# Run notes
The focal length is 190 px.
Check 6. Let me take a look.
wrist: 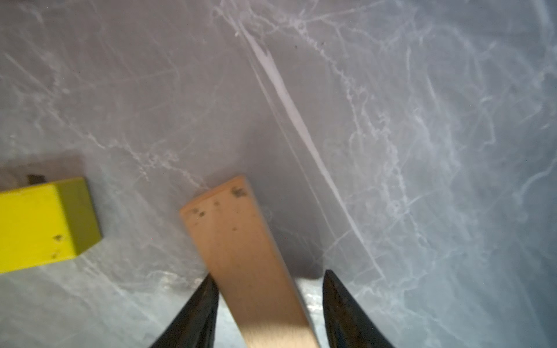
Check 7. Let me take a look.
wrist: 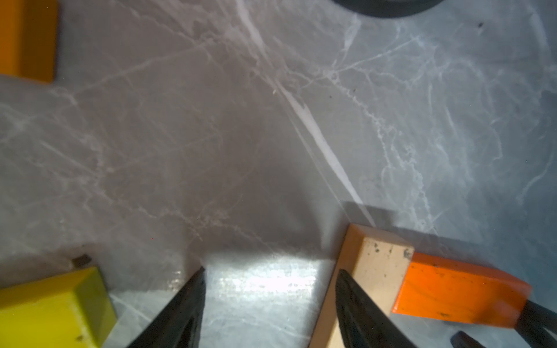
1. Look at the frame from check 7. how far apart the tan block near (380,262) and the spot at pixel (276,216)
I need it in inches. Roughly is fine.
2 in
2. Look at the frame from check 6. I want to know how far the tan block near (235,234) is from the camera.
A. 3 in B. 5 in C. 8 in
A. 3 in
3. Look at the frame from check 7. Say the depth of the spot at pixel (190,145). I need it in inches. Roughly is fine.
3 in
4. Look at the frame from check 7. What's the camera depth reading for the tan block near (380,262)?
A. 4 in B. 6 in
A. 4 in
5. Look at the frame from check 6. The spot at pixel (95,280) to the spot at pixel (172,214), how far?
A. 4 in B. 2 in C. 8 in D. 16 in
B. 2 in
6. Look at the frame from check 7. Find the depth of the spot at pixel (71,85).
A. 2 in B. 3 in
B. 3 in
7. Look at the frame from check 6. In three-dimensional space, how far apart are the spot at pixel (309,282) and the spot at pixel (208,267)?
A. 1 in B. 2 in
B. 2 in
